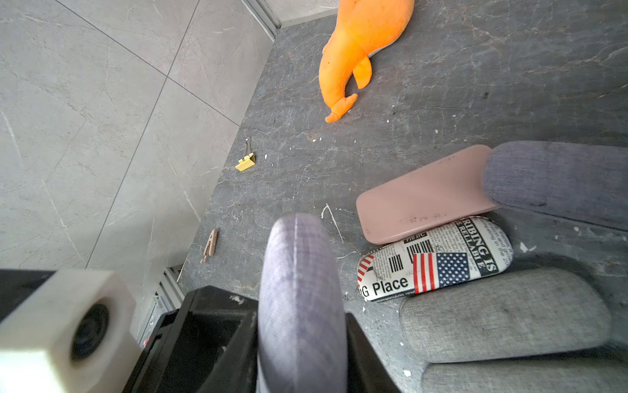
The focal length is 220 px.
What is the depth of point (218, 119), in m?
0.62
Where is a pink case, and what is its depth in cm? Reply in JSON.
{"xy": [425, 201], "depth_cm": 26.5}
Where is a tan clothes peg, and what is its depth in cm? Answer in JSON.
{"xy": [211, 245], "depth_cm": 52.6}
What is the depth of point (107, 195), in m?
0.49
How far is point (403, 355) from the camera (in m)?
0.27
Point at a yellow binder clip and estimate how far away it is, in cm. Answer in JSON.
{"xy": [246, 163], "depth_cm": 52.2}
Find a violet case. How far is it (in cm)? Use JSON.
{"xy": [557, 180], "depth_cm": 18.7}
